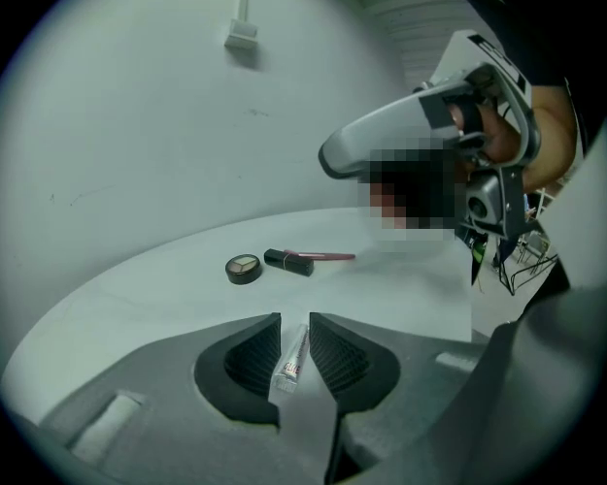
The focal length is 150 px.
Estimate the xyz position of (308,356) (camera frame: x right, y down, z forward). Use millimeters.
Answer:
(4, 96, 105)

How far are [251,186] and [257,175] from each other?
0.136 ft

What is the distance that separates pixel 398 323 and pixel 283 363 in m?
0.118

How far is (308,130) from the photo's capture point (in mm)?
462

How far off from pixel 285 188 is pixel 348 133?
1.464 feet

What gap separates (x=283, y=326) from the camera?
0.131 metres

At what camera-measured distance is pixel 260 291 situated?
0.172 meters

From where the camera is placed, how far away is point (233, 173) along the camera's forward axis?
35.6cm

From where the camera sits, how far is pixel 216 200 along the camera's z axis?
13.72 inches

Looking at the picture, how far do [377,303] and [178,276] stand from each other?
0.286 meters

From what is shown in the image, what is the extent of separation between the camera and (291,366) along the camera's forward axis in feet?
0.314

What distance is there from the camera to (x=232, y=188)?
14.51 inches

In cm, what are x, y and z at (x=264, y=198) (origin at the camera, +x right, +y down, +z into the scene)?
(-12.3, -14.1, 44.5)

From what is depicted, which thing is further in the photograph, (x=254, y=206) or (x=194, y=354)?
(x=254, y=206)

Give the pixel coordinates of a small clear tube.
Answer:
[291, 359]

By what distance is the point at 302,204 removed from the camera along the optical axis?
557 mm

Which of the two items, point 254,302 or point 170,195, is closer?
point 254,302

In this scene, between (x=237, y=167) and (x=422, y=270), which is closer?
(x=422, y=270)
